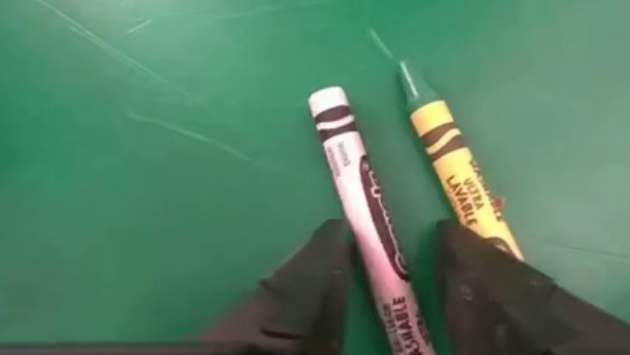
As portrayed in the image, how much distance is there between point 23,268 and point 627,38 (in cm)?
14.6

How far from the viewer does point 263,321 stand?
2.52 inches

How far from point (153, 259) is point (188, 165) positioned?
0.02 metres

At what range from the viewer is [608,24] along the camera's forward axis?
0.333 ft

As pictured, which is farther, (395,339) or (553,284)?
(395,339)

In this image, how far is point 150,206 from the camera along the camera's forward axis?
115 millimetres

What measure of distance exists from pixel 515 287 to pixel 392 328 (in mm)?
34

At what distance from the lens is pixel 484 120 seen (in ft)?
0.34

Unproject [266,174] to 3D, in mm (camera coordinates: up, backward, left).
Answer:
(1, -111, 11)

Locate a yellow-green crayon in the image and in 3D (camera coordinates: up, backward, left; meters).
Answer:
(458, 175), at (0.000, -0.098, -0.029)

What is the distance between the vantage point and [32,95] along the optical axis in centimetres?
12.4

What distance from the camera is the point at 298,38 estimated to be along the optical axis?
0.374ft

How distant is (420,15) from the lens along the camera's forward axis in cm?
10.9

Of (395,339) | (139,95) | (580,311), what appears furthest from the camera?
(139,95)

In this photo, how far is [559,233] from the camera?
9.8 cm

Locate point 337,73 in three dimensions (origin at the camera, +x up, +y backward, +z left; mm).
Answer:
(24, -111, -5)

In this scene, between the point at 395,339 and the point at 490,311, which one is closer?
the point at 490,311

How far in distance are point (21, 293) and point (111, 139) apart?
0.133ft

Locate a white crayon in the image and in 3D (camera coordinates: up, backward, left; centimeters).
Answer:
(360, 175), at (0.0, -10.4, -1.0)
